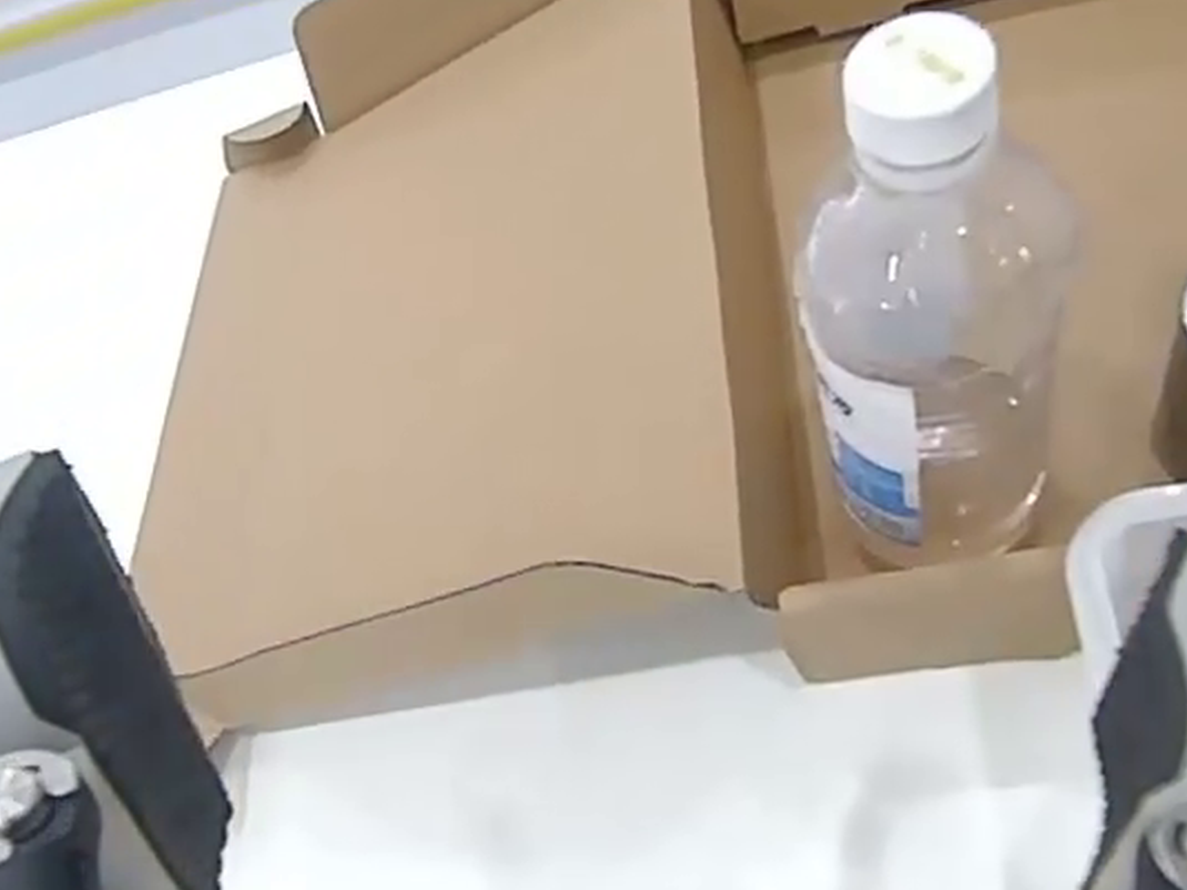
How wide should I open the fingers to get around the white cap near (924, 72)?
I'd estimate 28 mm.
